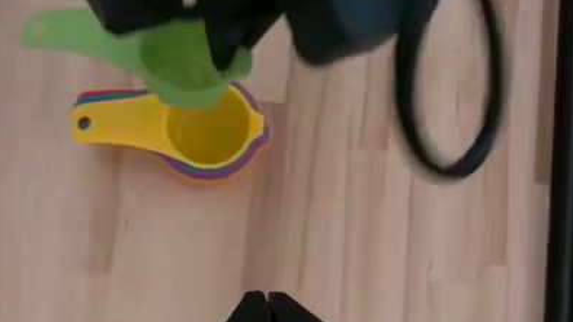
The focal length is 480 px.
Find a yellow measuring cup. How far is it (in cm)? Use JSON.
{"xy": [207, 140], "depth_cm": 36.1}
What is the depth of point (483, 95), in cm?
43.2
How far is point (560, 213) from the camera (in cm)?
42.0
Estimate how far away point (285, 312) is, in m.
0.093
